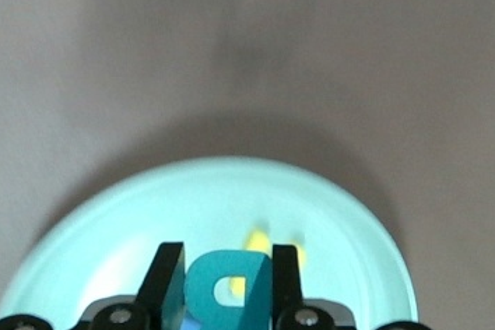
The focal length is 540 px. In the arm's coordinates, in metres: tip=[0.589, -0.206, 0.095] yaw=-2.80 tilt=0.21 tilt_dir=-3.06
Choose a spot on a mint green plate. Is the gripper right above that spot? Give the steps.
Mint green plate: pixel (207, 204)
Spot straight below the gripper: (226, 293)
Error right in the picture: about 0.003 m
Error up in the picture: about -0.005 m, ignoring height (the point only appears above the landing spot because of the viewpoint)
Picture right, in the arm's axes = (cos(yaw), sin(yaw)) = (cos(-2.80), sin(-2.80)) = (-0.942, -0.335)
Picture up, in the arm's axes = (-sin(yaw), cos(yaw)) = (0.335, -0.942)
Move = error right * picture right + error up * picture up = 0.003 * (-0.942, -0.335) + (-0.005) * (0.335, -0.942) = (-0.005, 0.004) m
New position = tip + move = (0.589, -0.206) + (-0.005, 0.004) = (0.584, -0.202) m
Distance to move = sqrt((-0.005)^2 + 0.004^2) = 0.006 m
Lined up (within 0.02 m)? 0.006 < 0.02, so yes
